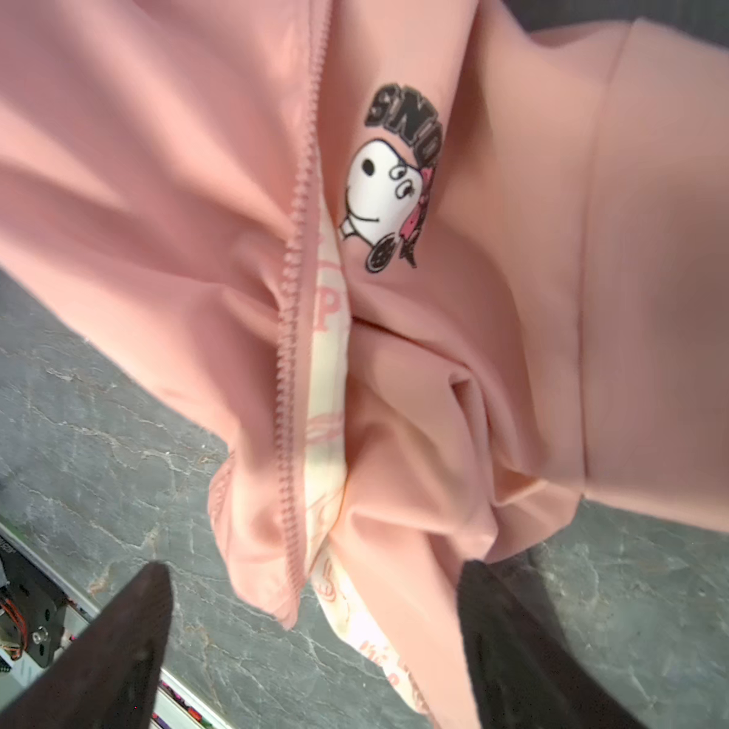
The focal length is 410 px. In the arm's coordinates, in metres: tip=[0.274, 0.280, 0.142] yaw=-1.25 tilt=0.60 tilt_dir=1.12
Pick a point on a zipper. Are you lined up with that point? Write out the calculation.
Zipper: at (309, 145)
Going straight down, the gripper lands at: (422, 439)
Offset right in the picture ≈ -0.013 m
Offset up in the picture ≈ 0.104 m
Picture right, in the arm's axes = (cos(yaw), sin(yaw)) = (cos(-1.25), sin(-1.25)) = (0.315, -0.949)
Picture up, in the arm's axes = (-sin(yaw), cos(yaw)) = (0.949, 0.315)
Move = offset right × picture right + offset up × picture up = -0.013 × (0.315, -0.949) + 0.104 × (0.949, 0.315) = (0.095, 0.045) m
New position = tip + move = (0.274, 0.280) + (0.095, 0.045) = (0.369, 0.325) m
Length of the move = √(0.095² + 0.045²) = 0.105 m
Lined up (within 0.02 m)? 0.105 ≥ 0.02, so no
